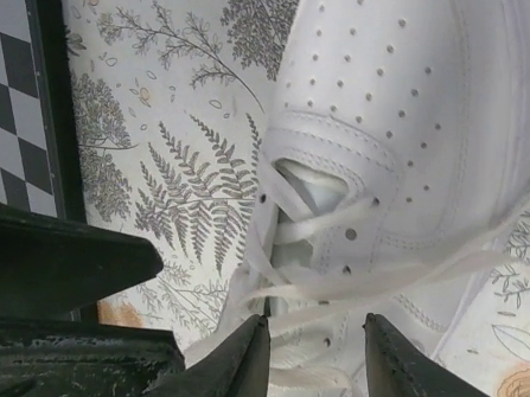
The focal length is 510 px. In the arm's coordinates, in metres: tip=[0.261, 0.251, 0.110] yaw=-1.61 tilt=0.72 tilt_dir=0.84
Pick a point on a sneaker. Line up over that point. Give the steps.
Sneaker: pixel (389, 177)
Going straight down, the gripper lands at: (368, 282)
Gap right in the image ≈ 0.002 m
Gap up in the image ≈ 0.034 m
Image right, in the arm's axes = (cos(yaw), sin(yaw)) = (cos(-1.61), sin(-1.61)) = (-0.039, -0.999)
Image up, in the arm's axes = (-sin(yaw), cos(yaw)) = (0.999, -0.039)
Move = gap right * image right + gap up * image up = 0.002 * (-0.039, -0.999) + 0.034 * (0.999, -0.039) = (0.034, -0.003) m
Target = tip + move = (0.261, 0.251) + (0.034, -0.003) = (0.295, 0.248) m
Distance to move = sqrt(0.034^2 + (-0.003)^2) = 0.034 m
Already lined up (within 0.02 m)? 0.034 >= 0.02, so no
